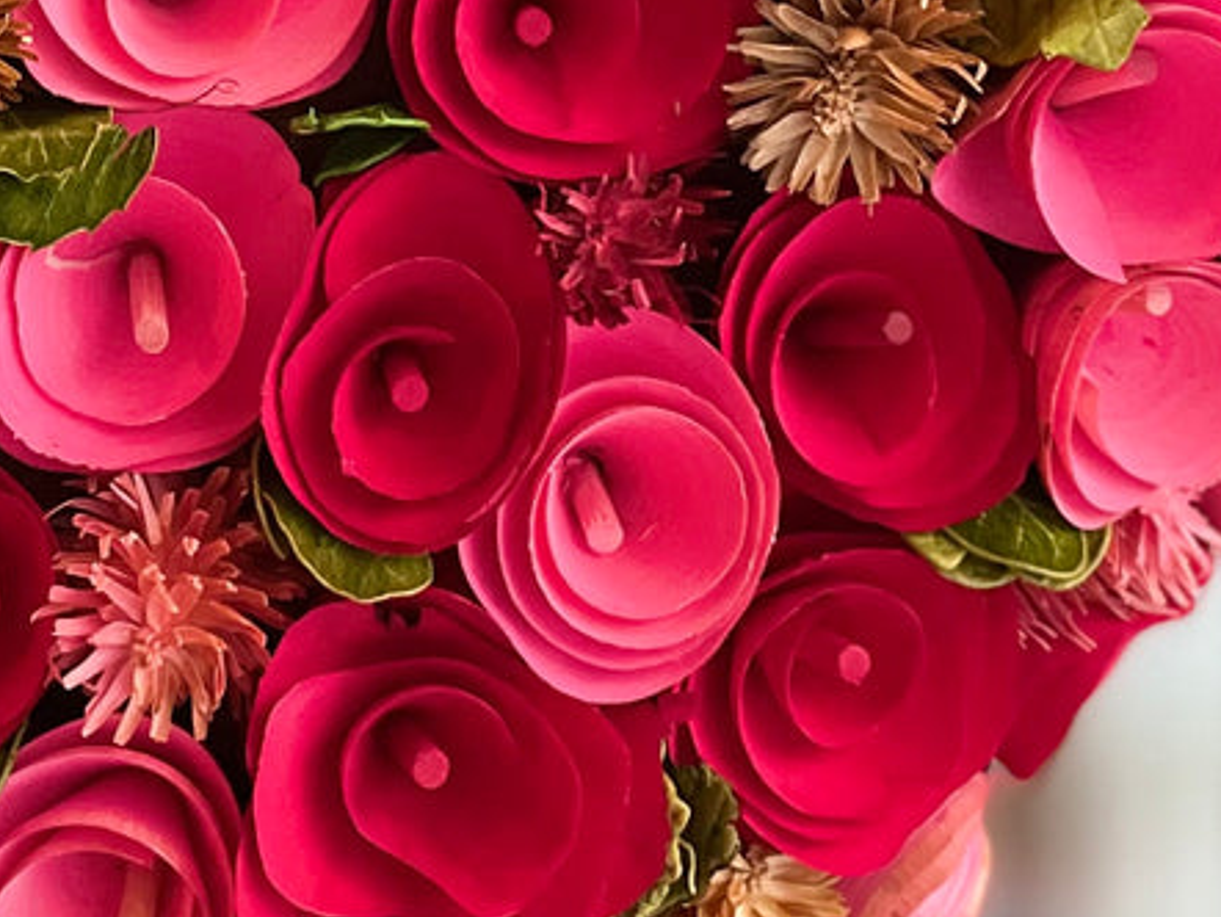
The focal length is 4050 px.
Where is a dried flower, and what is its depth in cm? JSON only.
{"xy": [161, 603], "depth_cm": 46.9}
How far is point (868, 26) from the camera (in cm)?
47.7
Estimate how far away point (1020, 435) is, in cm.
48.1
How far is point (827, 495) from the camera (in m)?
0.48
